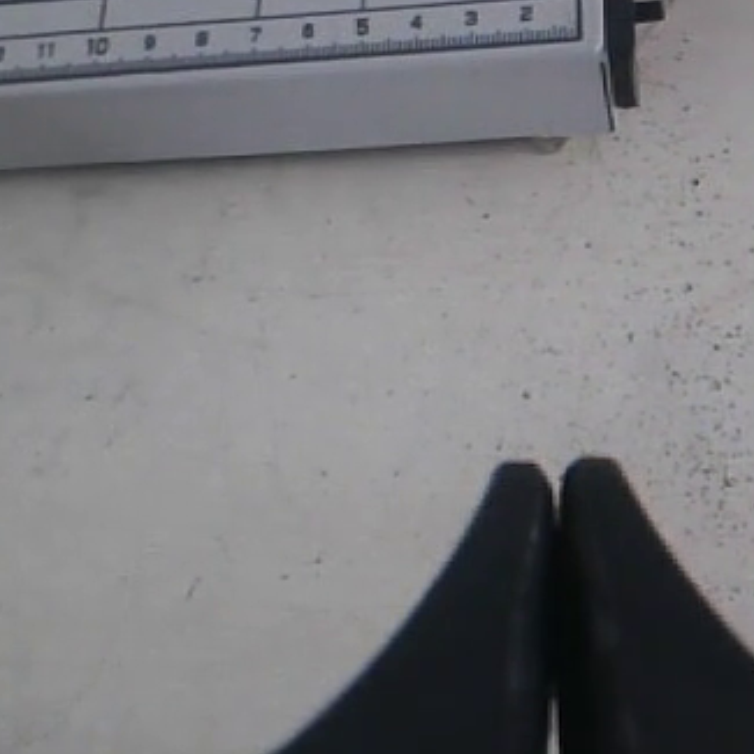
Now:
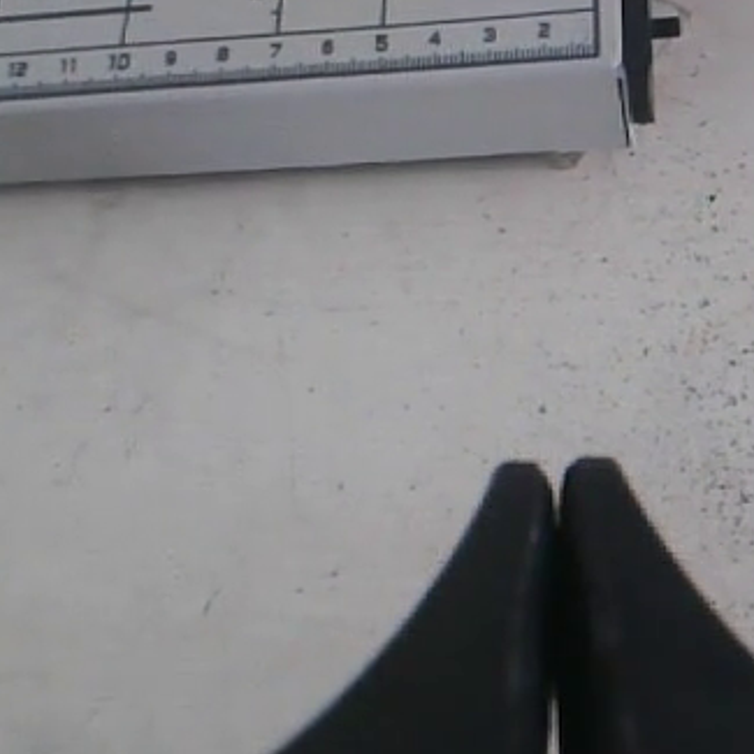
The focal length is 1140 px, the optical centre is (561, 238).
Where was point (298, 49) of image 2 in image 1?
[278, 34]
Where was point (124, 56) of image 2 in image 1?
[102, 41]
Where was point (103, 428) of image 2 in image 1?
[84, 415]
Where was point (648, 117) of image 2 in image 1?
[631, 101]
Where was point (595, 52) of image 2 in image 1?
[577, 35]
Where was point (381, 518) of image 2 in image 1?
[365, 504]
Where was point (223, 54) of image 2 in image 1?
[203, 39]
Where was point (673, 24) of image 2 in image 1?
[657, 8]
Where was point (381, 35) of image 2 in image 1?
[362, 19]
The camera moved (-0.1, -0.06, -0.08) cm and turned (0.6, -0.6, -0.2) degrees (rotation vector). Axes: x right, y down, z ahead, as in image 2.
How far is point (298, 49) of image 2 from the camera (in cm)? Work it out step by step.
Match in image 1: (278, 34)
Lens distortion: small
With the camera's turn undone = (278, 34) rotated by (-0.6, 0.6, 0.2) degrees = (292, 46)
Parallax in x = 292 - 298 = -6 px, too small to triangulate
Depth ≈ 21.1 cm
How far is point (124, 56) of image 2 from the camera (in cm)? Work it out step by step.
Match in image 1: (102, 41)
Lens distortion: small
With the camera's turn undone = (102, 41) rotated by (-0.6, 0.6, 0.2) degrees = (117, 52)
Parallax in x = 117 - 124 = -7 px, too small to triangulate
Depth ≈ 21.6 cm
